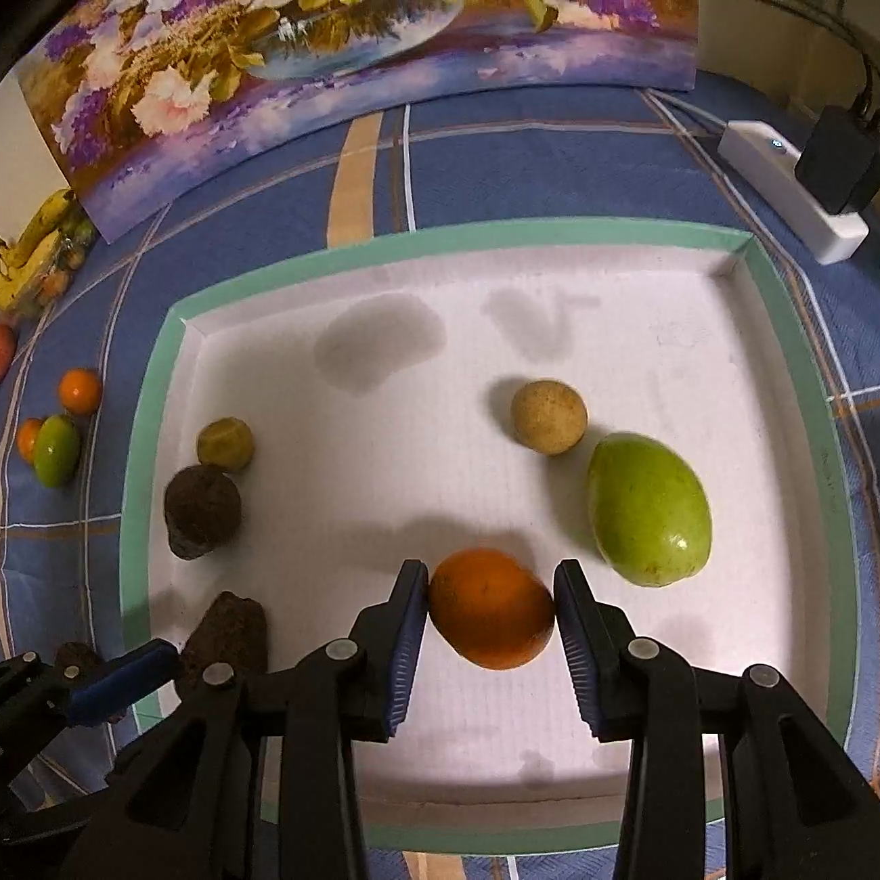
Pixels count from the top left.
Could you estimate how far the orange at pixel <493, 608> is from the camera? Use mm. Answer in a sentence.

The orange at pixel <493, 608> lies at roughly 99 mm from the camera.

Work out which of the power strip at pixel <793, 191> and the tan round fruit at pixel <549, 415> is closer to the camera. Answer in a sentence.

Looking at the power strip at pixel <793, 191> and the tan round fruit at pixel <549, 415>, what sits nearer the lens is the tan round fruit.

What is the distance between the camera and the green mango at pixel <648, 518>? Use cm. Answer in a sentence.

The green mango at pixel <648, 518> sits 10.9 cm from the camera.

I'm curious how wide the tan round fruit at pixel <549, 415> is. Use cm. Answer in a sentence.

From the image, the width of the tan round fruit at pixel <549, 415> is estimated at 2.6 cm.

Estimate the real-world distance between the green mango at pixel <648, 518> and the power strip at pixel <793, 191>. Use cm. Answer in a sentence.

A string stretched from the green mango at pixel <648, 518> to the power strip at pixel <793, 191> would measure 23.3 cm.

